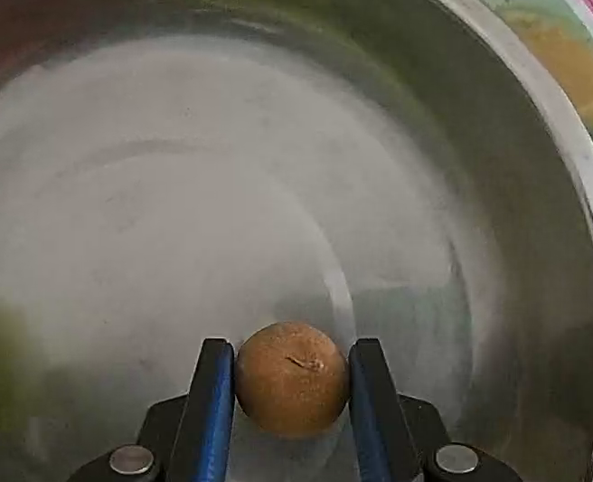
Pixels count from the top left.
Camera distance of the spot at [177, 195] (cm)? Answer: 15.1 centimeters
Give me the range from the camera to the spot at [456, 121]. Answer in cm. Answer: 13.0 centimeters
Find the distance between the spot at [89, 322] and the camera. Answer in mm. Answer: 148 millimeters
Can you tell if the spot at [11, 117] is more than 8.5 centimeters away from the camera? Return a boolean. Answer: true
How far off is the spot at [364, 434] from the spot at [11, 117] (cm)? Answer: 14.1 centimeters
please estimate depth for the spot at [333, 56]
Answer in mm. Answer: 143 millimeters
